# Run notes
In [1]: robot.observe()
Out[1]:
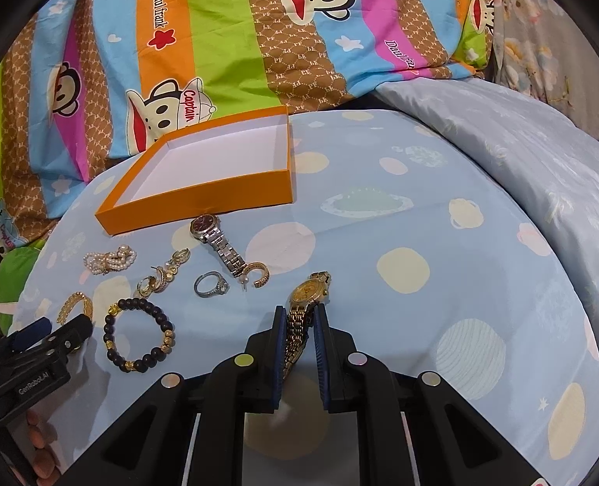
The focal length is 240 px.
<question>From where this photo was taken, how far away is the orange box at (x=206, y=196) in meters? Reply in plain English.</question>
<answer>The depth of the orange box at (x=206, y=196) is 0.188 m.</answer>
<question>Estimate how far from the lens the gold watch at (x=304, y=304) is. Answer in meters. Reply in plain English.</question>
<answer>Along the camera's viewing axis, the gold watch at (x=304, y=304) is 0.122 m out.</answer>
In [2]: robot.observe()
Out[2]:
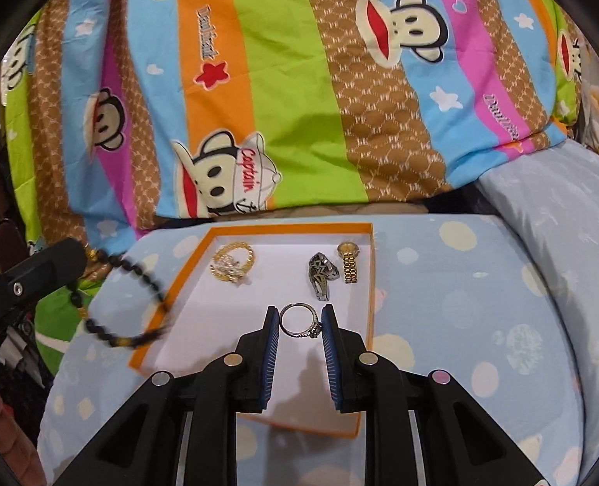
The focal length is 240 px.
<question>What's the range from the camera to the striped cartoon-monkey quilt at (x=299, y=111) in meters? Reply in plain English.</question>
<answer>The striped cartoon-monkey quilt at (x=299, y=111) has a depth from the camera of 0.363 m.</answer>
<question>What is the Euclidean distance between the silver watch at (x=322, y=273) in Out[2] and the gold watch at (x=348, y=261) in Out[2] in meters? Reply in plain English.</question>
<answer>The actual distance between the silver watch at (x=322, y=273) in Out[2] and the gold watch at (x=348, y=261) in Out[2] is close to 0.031 m.</answer>
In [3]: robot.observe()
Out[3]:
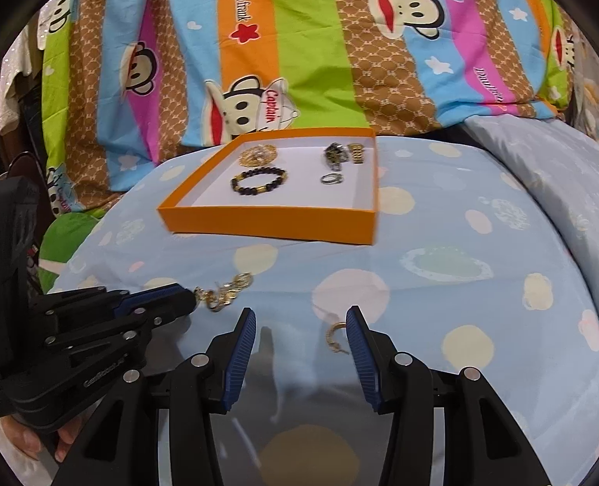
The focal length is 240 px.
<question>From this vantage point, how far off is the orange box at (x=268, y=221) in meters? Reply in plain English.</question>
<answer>Looking through the camera, the orange box at (x=268, y=221) is about 0.190 m away.</answer>
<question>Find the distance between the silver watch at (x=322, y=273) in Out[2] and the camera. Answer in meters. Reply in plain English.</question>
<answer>The estimated depth of the silver watch at (x=322, y=273) in Out[2] from the camera is 0.238 m.</answer>
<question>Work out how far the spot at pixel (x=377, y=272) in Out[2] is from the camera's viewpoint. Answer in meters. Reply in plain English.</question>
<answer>The estimated depth of the spot at pixel (x=377, y=272) in Out[2] from the camera is 0.236 m.</answer>
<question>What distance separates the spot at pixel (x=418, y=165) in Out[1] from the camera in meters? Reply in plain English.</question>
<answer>As far as I can tell, the spot at pixel (x=418, y=165) in Out[1] is 0.224 m from the camera.</answer>
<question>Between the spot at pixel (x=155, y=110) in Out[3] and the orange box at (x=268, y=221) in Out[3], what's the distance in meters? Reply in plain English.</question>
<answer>distance from the spot at pixel (x=155, y=110) in Out[3] to the orange box at (x=268, y=221) in Out[3] is roughly 0.617 m</answer>
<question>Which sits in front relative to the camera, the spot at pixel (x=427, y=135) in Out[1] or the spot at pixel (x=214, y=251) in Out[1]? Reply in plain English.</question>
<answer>Of the two, the spot at pixel (x=427, y=135) in Out[1] and the spot at pixel (x=214, y=251) in Out[1], the one nearest the camera is the spot at pixel (x=214, y=251) in Out[1].</answer>
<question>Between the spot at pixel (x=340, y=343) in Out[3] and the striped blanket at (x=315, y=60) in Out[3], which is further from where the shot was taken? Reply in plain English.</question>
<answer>Of the striped blanket at (x=315, y=60) in Out[3] and the spot at pixel (x=340, y=343) in Out[3], the one with the larger depth is the striped blanket at (x=315, y=60) in Out[3].</answer>
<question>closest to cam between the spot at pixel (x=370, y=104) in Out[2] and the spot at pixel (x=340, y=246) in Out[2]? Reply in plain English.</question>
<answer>Looking at the spot at pixel (x=370, y=104) in Out[2] and the spot at pixel (x=340, y=246) in Out[2], what sits nearer the lens is the spot at pixel (x=340, y=246) in Out[2].</answer>
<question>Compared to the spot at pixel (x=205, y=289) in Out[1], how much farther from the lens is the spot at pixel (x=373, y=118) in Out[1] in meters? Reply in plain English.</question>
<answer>From the viewpoint, the spot at pixel (x=373, y=118) in Out[1] is farther than the spot at pixel (x=205, y=289) in Out[1] by approximately 0.185 m.</answer>
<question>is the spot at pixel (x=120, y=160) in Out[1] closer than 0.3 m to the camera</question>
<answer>No</answer>
